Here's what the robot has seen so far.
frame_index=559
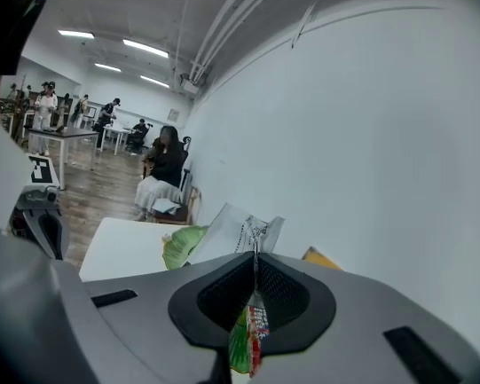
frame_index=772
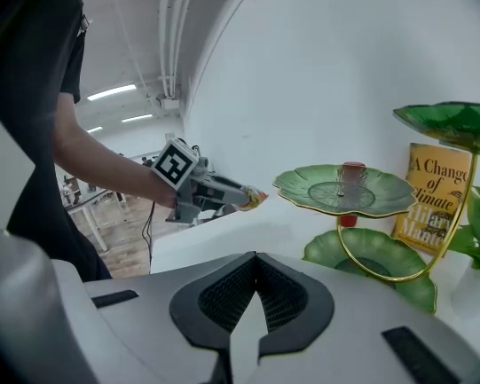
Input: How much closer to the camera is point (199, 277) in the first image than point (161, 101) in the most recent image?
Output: 133.9 inches
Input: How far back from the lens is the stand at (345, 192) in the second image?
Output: approx. 6.7 inches
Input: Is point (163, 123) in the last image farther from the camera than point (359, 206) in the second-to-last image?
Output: yes
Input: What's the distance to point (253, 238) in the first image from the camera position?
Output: approx. 4.8 inches
